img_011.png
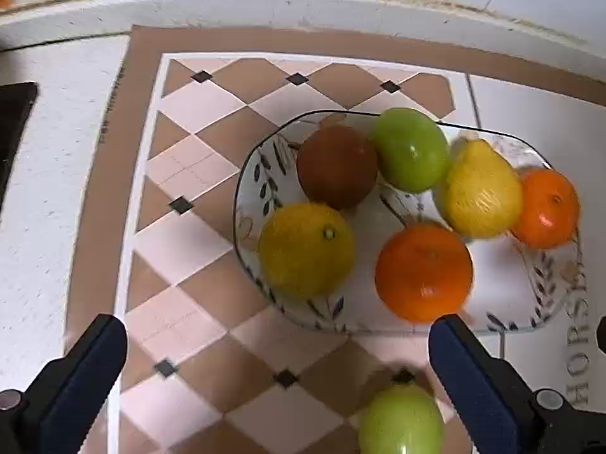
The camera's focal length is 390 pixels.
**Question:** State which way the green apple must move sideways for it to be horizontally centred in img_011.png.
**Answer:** left

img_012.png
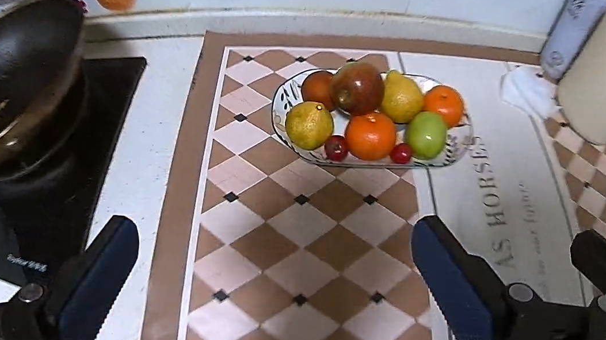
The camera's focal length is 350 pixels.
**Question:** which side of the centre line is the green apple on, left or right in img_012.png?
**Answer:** right

